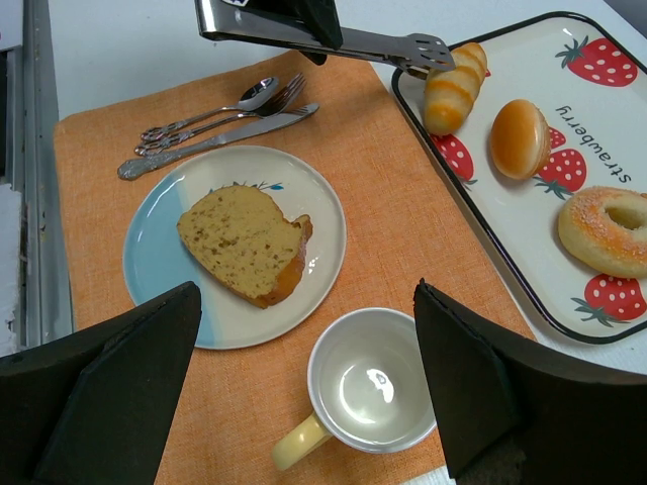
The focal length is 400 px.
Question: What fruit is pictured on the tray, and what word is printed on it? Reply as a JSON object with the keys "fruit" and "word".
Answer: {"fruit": "strawberry", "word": "strawberry"}

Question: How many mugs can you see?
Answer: I can see one mug.

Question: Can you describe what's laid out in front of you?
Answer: I see an orange cloth set with a plate holding a piece of bread or cake, some ornate cutlery and an empty mug with a yellow handle. To the right is a tray with a fruit design, holding several baked goods. A pair of metal tongs reaches in from the top, and my dark gripper fingers are at the bottom.

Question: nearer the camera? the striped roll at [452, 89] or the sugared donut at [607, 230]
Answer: The sugared donut.

